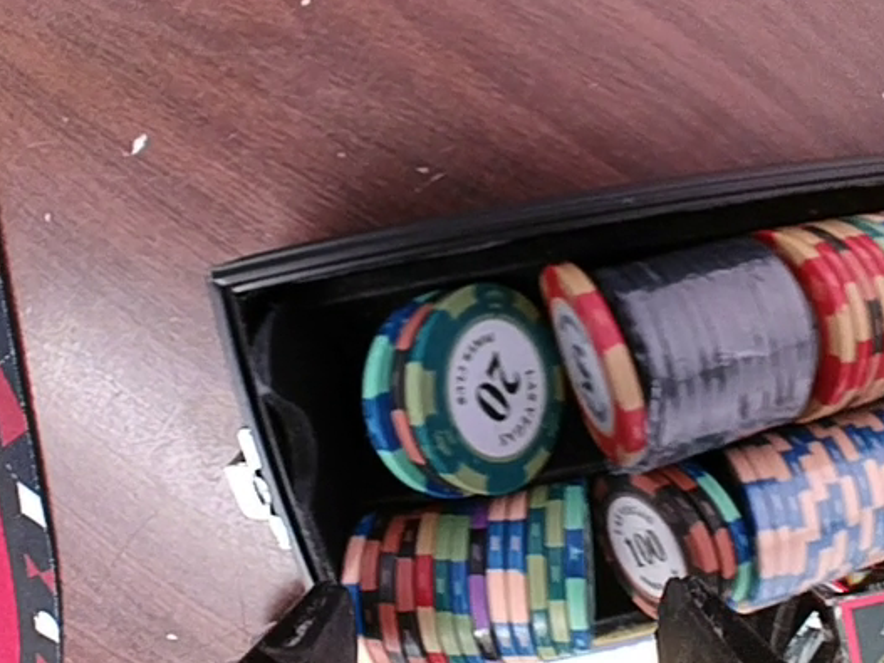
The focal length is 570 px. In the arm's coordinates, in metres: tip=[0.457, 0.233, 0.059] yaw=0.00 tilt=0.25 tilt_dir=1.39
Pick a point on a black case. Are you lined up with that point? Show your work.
Black case: at (301, 309)
Spot straight below the gripper: (506, 598)
Offset right in the picture ≈ -0.035 m
Offset up in the picture ≈ 0.053 m
Picture right, in the arm's axes = (cos(yaw), sin(yaw)) = (cos(0.00), sin(0.00)) = (1.000, 0.000)
Picture up, in the arm's axes = (-sin(yaw), cos(yaw)) = (0.000, 1.000)
Move = offset right × picture right + offset up × picture up = -0.035 × (1.000, 0.000) + 0.053 × (0.000, 1.000) = (-0.035, 0.053) m
New position = tip + move = (0.457, 0.233) + (-0.035, 0.053) = (0.422, 0.286) m
Distance to move = √((-0.035)² + 0.053²) = 0.064 m
Lined up (within 0.02 m)? 0.064 ≥ 0.02, so no
